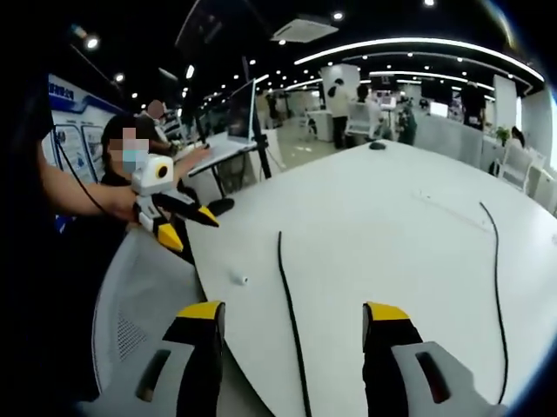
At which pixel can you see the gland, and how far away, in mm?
(242,279), 322 mm

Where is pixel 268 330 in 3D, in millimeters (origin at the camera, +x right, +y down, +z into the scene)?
(-26, 169, 232)

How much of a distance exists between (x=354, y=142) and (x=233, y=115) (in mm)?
2879

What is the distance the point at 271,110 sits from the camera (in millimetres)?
4878

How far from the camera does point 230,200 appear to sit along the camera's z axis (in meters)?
0.561

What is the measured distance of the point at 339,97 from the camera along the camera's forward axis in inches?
105.39

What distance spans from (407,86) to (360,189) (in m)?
4.920

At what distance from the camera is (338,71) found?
4.020 metres

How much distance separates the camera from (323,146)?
3731 millimetres

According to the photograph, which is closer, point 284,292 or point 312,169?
point 284,292

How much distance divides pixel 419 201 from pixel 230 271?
52.0 cm

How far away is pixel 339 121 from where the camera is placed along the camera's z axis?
298.6cm

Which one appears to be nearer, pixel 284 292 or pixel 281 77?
pixel 284 292

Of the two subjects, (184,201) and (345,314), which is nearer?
(345,314)

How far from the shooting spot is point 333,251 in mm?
344

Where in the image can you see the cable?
(289, 295)

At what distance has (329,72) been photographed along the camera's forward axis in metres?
4.124

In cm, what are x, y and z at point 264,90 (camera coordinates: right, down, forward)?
(-66.9, -376.2, 458.0)

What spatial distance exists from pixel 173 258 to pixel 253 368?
0.889 feet
